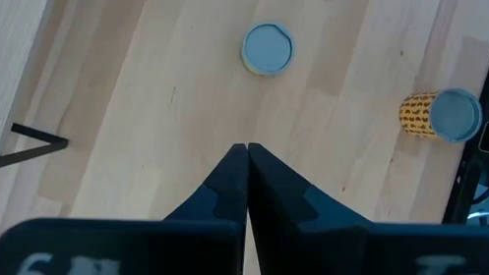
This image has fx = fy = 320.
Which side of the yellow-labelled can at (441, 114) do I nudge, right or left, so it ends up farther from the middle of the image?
left

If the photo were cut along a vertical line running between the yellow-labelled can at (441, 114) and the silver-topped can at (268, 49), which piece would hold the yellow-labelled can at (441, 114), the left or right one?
right

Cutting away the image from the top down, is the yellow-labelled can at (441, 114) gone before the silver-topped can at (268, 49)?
no

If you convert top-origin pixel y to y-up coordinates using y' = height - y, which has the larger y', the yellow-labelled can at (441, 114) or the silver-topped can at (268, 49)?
the silver-topped can

